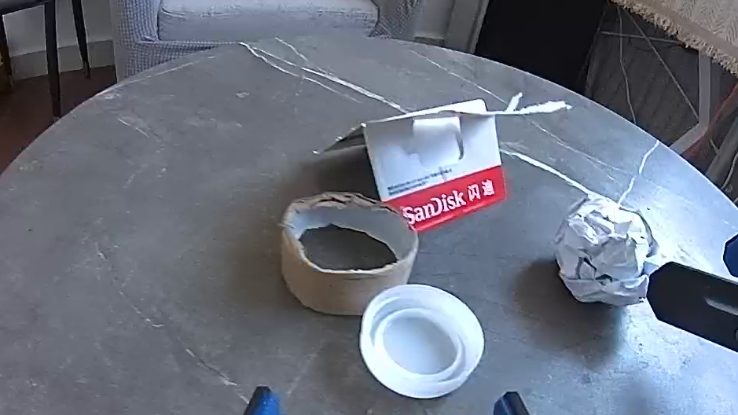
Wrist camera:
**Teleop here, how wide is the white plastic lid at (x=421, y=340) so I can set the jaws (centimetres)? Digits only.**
4.1

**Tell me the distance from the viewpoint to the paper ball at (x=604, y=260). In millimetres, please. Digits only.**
174

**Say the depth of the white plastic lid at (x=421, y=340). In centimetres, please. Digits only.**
16.3

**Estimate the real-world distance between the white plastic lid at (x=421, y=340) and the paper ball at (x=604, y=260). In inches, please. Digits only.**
3.1

